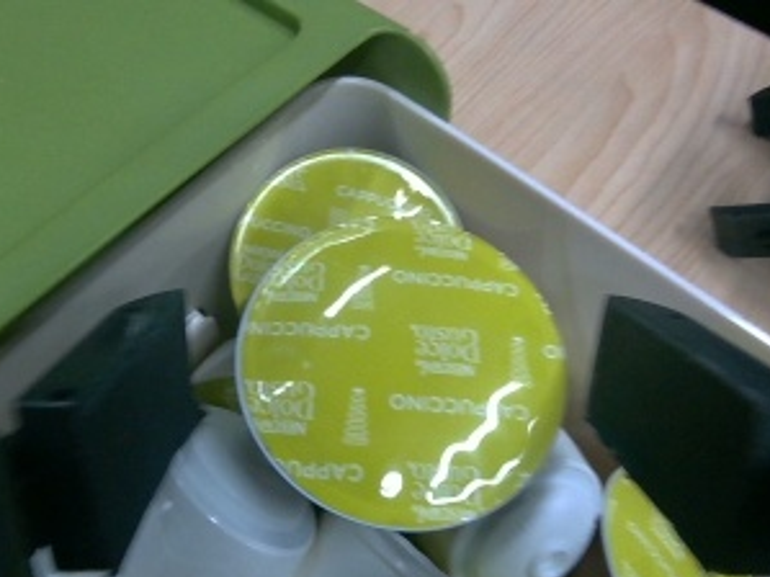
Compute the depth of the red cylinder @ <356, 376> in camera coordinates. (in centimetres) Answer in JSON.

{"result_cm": null}

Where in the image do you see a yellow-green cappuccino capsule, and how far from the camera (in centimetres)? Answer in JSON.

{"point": [400, 374], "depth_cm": 8.8}

